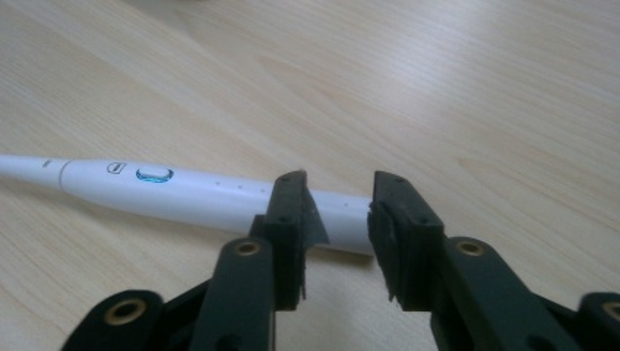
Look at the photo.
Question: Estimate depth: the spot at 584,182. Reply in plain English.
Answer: The z-distance from the camera to the spot at 584,182 is 19.3 cm.

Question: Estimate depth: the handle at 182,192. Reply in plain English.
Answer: The z-distance from the camera to the handle at 182,192 is 14.2 cm.

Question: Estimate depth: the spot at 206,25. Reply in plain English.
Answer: The z-distance from the camera to the spot at 206,25 is 24.0 cm.

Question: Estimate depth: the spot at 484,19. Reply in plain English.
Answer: The z-distance from the camera to the spot at 484,19 is 27.7 cm.

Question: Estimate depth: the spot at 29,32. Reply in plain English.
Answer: The z-distance from the camera to the spot at 29,32 is 21.9 cm.

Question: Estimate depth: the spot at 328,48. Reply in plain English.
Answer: The z-distance from the camera to the spot at 328,48 is 23.7 cm.

